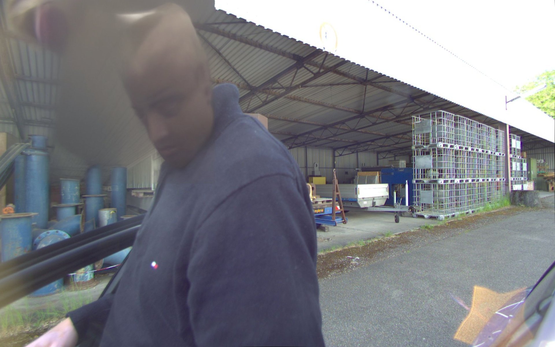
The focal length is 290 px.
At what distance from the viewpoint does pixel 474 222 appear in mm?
8765

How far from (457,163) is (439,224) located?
3.97 m

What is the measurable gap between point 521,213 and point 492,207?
1.10 meters

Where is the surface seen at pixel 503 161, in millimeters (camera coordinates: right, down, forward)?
(10918, -394, 13617)

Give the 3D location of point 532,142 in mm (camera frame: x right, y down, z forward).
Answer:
(30204, -3123, 33511)

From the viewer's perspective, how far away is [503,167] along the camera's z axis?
44.9 feet

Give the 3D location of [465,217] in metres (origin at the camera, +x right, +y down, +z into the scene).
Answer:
(6.35, 1.53, 9.53)

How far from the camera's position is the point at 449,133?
9598 millimetres

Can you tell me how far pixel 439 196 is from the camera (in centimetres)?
1039

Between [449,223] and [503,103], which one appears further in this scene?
[503,103]

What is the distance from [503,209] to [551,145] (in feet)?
98.7

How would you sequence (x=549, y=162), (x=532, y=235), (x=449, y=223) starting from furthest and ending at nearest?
(x=549, y=162)
(x=449, y=223)
(x=532, y=235)

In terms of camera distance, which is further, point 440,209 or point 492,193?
point 492,193

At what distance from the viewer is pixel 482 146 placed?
13.4 m

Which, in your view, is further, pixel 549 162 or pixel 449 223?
pixel 549 162

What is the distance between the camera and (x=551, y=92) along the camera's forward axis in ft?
147

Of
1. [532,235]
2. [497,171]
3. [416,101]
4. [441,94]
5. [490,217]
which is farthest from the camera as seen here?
[416,101]

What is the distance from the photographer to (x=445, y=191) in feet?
33.5

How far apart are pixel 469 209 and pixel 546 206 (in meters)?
5.56

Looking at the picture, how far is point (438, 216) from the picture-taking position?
9.62 meters

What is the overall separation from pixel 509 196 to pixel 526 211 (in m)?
2.95

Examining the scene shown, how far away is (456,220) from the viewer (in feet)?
29.3

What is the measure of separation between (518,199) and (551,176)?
19451 millimetres
